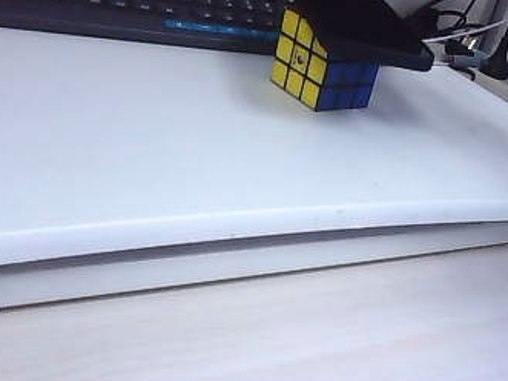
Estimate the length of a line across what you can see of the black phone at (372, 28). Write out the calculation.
Real size ≈ 9.6 cm
Edges: (300, 13), (421, 39)
Size in the image = √((421 - 300)² + (39 - 13)²) = 124 px
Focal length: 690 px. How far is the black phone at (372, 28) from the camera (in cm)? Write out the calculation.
Distance from the camera = focal length × real size / size in the image = 690 × 9.6 / 124 = 53.4 cm
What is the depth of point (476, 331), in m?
0.443
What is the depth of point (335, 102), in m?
0.530
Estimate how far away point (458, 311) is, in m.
0.456
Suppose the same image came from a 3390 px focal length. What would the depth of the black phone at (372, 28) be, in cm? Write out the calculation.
Distance from the camera = focal length × real size / size in the image = 3390 × 9.6 / 124 = 262.5 cm
